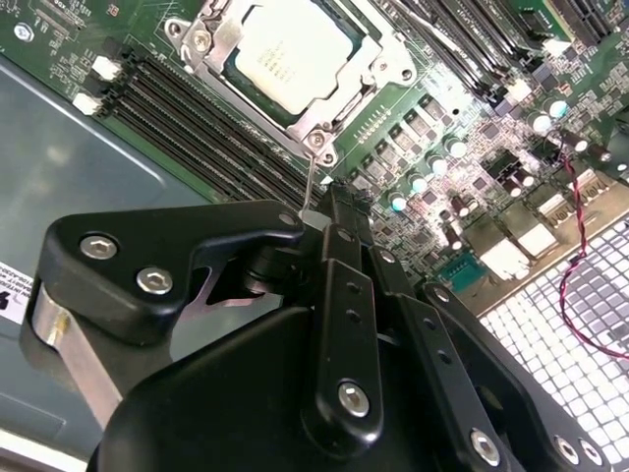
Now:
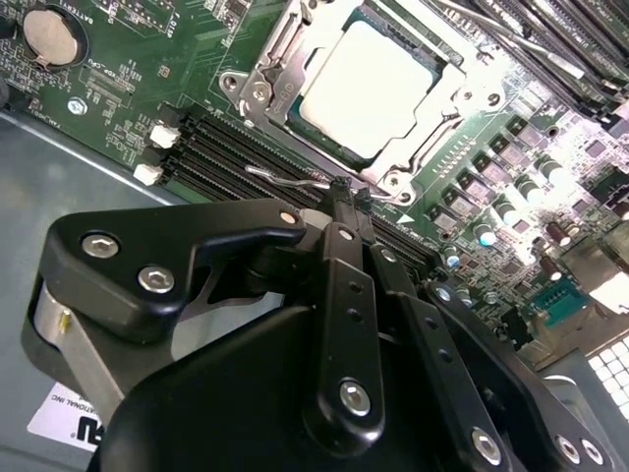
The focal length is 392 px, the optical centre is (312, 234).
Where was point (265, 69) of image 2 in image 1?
[207, 19]
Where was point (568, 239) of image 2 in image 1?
[466, 210]
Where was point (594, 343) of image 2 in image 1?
[483, 307]
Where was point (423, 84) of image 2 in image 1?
[344, 50]
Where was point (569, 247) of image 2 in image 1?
[470, 221]
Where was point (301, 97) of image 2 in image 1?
[237, 50]
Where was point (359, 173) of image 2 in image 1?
[286, 129]
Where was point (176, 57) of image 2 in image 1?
out of view
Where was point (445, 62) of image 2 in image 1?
[365, 34]
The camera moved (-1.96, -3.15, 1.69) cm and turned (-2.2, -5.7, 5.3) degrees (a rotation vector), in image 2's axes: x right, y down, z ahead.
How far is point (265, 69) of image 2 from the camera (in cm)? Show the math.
In image 1: (207, 19)
Lens distortion: small
With the camera's turn undone = (207, 19) rotated by (2.2, 5.7, -5.3) degrees = (226, 13)
Disparity in y = 13 − 69 = -56 px
Pixels from centre = 13 − 234 = -221 px
Depth = (focal length × move down − pixels from centre × move ahead) / disparity = (392 × (-3.15) − (-221) × 1.69) / (-56) = (-1234.8 − (-373.49)) / (-56) = -861.31 / (-56) = 15.4 cm
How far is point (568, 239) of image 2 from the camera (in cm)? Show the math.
In image 1: (466, 210)
Lens distortion: small
With the camera's turn undone = (466, 210) rotated by (2.2, 5.7, -5.3) degrees = (510, 177)
Disparity in y = 177 − 239 = -62 px
Pixels from centre = 177 − 234 = -57 px
Depth = (focal length × move down − pixels from centre × move ahead) / disparity = (392 × (-3.15) − (-57) × 1.69) / (-62) = (-1234.8 − (-96.33)) / (-62) = -1138.47 / (-62) = 18.4 cm
